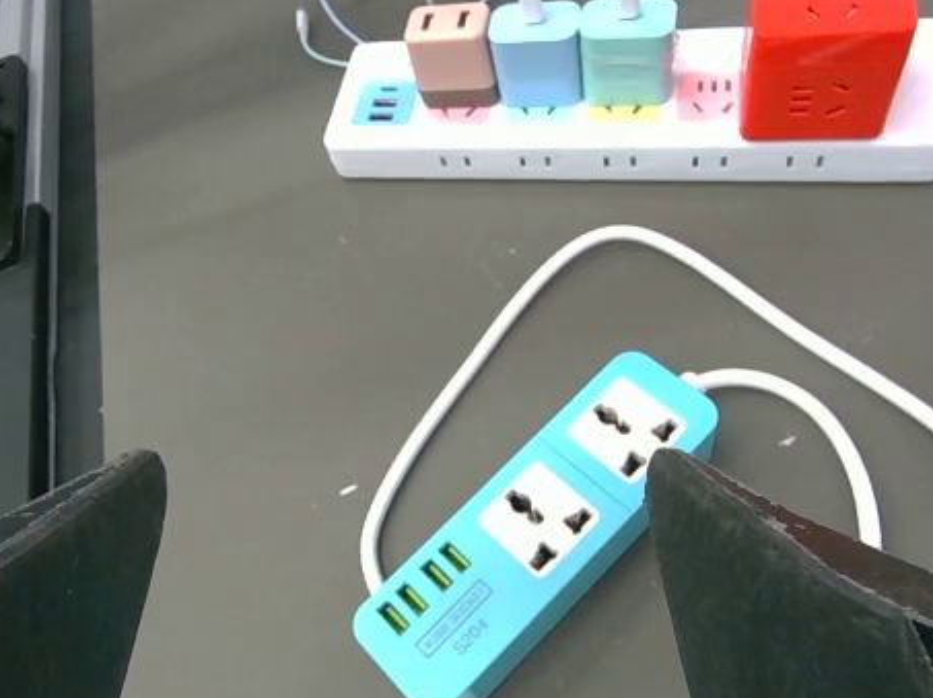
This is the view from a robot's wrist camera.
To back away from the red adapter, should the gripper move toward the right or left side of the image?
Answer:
left
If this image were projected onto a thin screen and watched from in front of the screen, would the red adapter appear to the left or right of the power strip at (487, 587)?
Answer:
right
